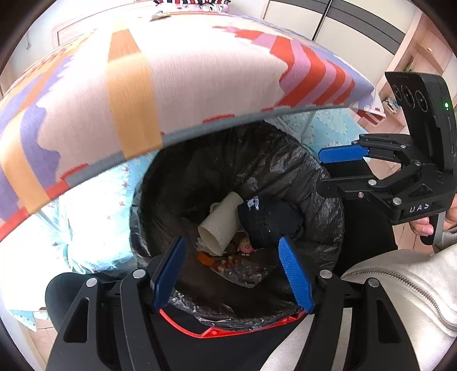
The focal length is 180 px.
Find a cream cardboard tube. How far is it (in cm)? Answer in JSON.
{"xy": [220, 225], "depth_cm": 25.8}
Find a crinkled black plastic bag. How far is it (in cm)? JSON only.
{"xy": [311, 171], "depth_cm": 22.6}
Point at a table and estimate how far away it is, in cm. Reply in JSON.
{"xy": [199, 71], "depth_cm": 8.4}
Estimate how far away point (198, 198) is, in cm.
26.9
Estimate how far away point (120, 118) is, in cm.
7.4
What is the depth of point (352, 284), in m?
0.066
